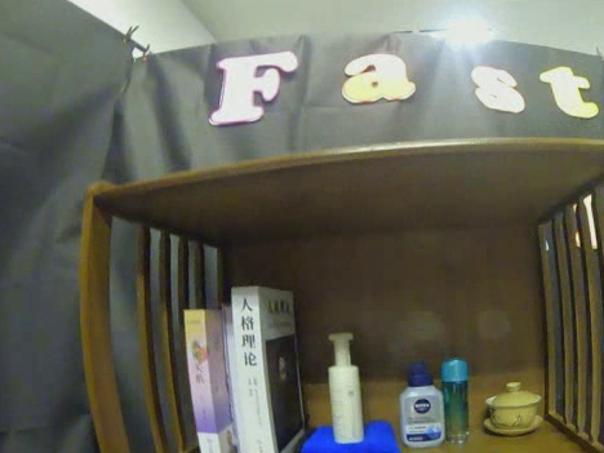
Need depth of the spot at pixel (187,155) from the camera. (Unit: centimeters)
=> 133.5 cm
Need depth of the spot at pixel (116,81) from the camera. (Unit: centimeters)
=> 138.6 cm
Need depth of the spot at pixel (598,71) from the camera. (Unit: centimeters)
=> 130.4 cm
